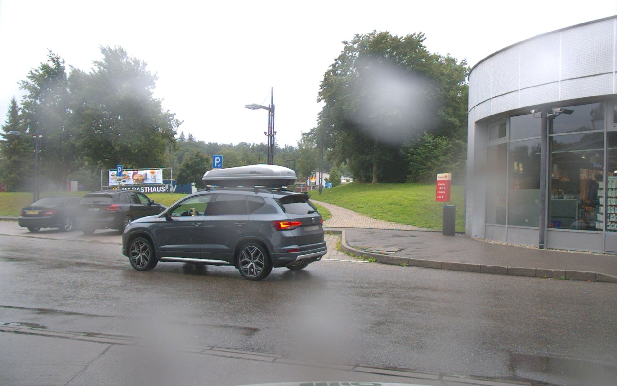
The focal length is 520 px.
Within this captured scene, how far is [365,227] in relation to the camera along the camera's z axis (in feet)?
67.0

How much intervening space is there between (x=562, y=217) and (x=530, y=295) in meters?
7.15

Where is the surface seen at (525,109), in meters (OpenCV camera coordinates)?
(6.04, -2.17, 14.82)

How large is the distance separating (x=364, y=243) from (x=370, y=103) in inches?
1259

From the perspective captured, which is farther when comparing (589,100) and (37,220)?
(37,220)

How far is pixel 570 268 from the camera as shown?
9880mm

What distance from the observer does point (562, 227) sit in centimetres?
1412

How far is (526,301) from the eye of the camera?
25.0 ft

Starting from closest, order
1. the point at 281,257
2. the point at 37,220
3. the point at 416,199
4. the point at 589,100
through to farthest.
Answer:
the point at 281,257 → the point at 589,100 → the point at 37,220 → the point at 416,199

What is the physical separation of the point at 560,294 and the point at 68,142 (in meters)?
49.7

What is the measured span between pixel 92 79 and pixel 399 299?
4804 cm

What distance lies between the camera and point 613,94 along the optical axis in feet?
40.5

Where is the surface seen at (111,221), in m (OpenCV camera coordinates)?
(-7.54, 1.14, 19.37)

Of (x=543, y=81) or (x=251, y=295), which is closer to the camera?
(x=251, y=295)

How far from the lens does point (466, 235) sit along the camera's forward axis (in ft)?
56.0

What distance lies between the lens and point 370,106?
48.1 m

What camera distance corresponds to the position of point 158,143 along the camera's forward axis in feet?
171

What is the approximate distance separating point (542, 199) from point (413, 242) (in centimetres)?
361

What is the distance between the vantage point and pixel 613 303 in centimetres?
747

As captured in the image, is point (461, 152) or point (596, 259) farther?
point (461, 152)

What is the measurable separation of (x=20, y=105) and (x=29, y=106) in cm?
87

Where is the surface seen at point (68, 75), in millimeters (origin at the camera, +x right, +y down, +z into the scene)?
(-25651, -11359, 54240)

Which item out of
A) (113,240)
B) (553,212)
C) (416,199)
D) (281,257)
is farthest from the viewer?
(416,199)
